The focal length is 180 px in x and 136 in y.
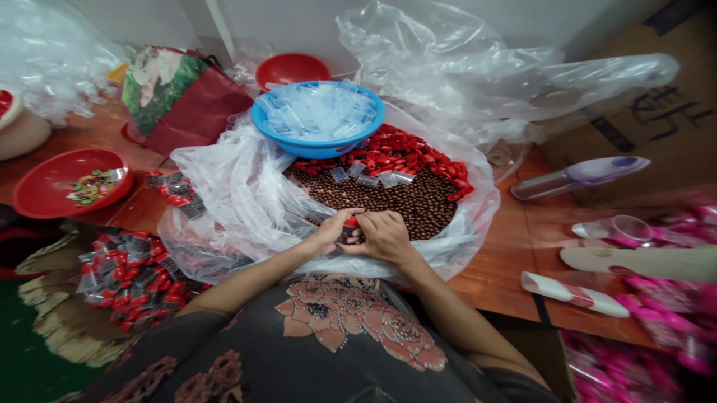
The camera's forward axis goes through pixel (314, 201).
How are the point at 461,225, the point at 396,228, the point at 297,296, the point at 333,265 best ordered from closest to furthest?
the point at 297,296, the point at 396,228, the point at 333,265, the point at 461,225

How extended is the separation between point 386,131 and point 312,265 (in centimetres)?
51.3

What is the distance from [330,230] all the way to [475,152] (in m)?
0.389

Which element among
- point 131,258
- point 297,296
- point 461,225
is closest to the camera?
point 297,296

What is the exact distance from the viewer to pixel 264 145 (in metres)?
0.419

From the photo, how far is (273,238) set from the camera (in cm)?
35.9

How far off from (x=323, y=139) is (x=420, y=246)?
385 millimetres

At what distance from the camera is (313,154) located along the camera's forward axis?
45.5cm

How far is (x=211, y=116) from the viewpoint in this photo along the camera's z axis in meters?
0.440

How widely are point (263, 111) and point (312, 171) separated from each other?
9.20 inches

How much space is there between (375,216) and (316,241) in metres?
0.114

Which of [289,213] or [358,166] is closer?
[289,213]

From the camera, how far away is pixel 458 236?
1.195 ft

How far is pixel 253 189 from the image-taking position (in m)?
0.380

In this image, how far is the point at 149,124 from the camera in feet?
1.464

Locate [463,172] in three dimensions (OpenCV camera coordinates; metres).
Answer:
(0.374, -0.095, 0.440)

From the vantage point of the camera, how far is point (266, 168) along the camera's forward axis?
1.277ft

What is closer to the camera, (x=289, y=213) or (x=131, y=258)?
(x=289, y=213)

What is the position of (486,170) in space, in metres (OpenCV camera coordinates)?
(0.337, -0.080, 0.343)

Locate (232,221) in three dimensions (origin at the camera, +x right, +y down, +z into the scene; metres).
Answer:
(-0.179, 0.057, 0.386)

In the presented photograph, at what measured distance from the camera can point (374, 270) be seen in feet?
1.051

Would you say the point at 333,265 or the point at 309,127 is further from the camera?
the point at 309,127

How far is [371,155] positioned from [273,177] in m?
0.274
